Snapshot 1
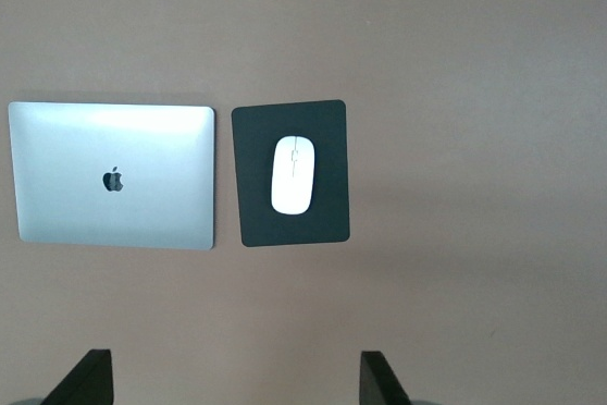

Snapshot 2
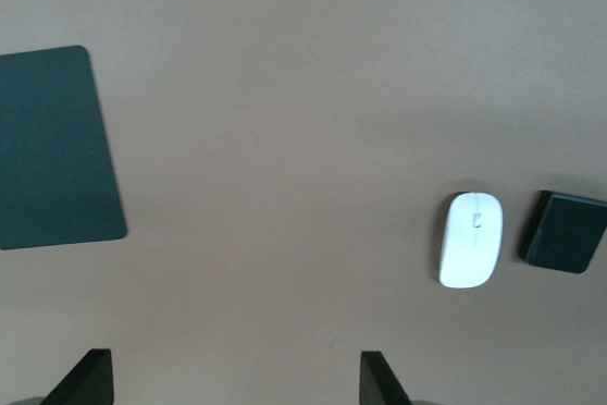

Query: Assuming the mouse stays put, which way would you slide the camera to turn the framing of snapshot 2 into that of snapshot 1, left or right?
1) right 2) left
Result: 1)
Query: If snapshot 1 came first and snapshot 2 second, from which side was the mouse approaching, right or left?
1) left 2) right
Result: 1)
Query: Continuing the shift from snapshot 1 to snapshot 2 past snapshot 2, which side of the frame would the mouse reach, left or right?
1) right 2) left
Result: 1)
